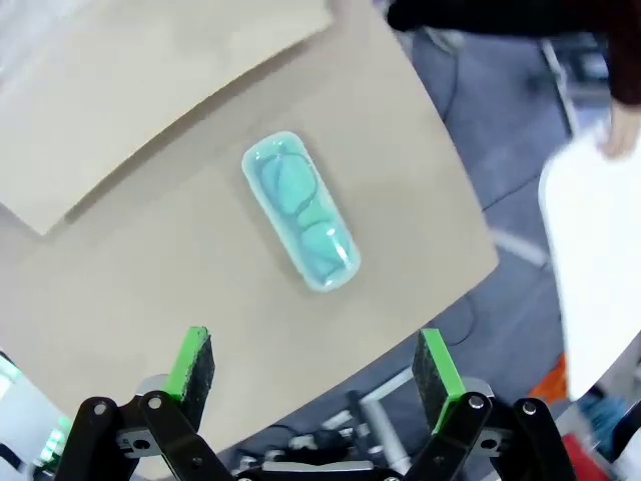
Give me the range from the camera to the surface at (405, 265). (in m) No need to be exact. 0.41 m
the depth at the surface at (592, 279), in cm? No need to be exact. 52 cm
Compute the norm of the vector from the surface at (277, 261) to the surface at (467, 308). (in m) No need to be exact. 1.44 m
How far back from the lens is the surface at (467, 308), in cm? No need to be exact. 159 cm
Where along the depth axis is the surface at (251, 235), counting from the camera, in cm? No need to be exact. 36 cm
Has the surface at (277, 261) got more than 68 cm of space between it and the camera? no
